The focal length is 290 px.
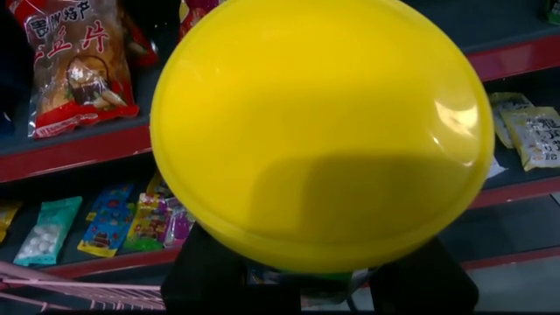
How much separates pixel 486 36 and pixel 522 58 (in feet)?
0.175

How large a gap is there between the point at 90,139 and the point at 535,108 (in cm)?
104.9

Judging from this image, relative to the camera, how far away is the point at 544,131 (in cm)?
72.5

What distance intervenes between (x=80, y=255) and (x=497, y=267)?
53.32 inches

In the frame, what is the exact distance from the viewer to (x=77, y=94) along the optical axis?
1.384 ft

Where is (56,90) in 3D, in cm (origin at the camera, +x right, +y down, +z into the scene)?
(-34.3, -11.1, 43.0)

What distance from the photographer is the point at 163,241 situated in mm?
734

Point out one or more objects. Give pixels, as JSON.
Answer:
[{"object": "pink wire cart", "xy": [79, 293]}]

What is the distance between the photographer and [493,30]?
15.41 inches

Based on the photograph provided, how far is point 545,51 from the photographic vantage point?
1.209ft

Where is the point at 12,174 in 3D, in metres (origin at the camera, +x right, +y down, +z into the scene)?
(-0.432, 0.018, 0.455)

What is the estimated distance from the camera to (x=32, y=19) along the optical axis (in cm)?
45.1

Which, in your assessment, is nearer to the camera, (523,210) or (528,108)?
(528,108)

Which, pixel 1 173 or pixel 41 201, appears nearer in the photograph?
pixel 1 173

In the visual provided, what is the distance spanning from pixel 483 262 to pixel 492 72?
86.1cm

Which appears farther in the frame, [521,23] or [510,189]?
[510,189]

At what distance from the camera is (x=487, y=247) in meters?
0.986

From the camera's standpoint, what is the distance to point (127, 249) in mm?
743
